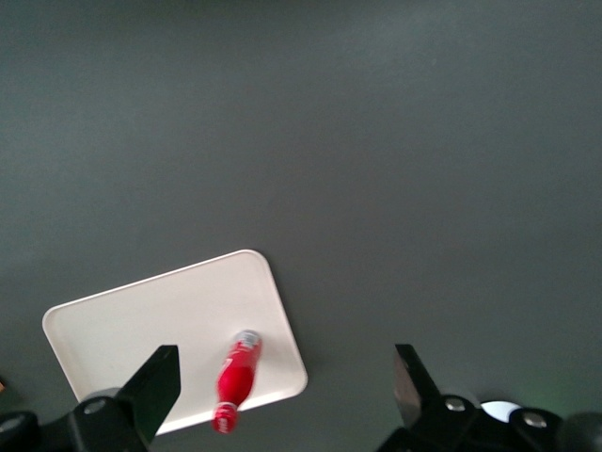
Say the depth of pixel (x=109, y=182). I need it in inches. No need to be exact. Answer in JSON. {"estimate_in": 21}
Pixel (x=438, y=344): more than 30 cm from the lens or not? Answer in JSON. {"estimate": true}
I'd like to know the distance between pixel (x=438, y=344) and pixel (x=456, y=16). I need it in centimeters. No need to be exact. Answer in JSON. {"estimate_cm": 50}
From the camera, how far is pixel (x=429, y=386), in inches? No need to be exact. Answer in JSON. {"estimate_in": 4}
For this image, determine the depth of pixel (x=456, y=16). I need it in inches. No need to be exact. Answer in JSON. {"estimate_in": 20}
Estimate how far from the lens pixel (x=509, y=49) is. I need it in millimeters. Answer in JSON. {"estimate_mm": 512}
